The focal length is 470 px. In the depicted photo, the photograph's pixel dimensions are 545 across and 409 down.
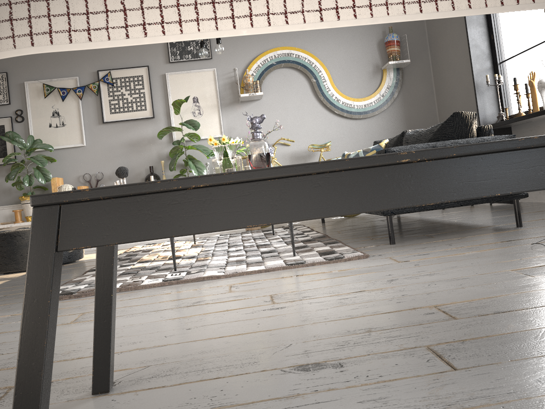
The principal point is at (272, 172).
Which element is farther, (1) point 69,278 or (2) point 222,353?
(1) point 69,278

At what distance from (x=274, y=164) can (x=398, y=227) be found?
1897 millimetres

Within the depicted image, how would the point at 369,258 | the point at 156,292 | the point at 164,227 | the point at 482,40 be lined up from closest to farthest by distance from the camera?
the point at 164,227 → the point at 156,292 → the point at 369,258 → the point at 482,40

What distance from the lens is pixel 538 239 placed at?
244cm

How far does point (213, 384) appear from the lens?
3.50 feet

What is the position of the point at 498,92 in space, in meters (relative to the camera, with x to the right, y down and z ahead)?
(2.19, -0.77, 4.56)

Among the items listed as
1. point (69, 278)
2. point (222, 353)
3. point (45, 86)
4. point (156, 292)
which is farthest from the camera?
point (45, 86)

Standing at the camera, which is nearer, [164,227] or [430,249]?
[164,227]

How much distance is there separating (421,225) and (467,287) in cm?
210

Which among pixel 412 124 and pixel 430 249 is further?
pixel 412 124

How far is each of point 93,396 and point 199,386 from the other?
25 cm

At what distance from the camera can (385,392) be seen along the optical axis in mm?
924

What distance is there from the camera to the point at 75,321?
1.85m

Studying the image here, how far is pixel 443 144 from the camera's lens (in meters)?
2.90

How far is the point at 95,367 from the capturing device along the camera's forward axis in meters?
1.08

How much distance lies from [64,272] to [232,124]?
8.67ft

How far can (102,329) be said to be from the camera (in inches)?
42.4

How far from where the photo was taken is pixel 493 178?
781mm

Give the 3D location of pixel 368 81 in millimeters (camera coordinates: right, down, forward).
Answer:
(1151, -1084, 5642)

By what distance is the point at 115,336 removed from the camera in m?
1.56

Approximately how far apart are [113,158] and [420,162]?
5014mm

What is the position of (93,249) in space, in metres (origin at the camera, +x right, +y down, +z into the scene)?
(-1.96, 0.85, 5.17)

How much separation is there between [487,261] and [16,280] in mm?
3065
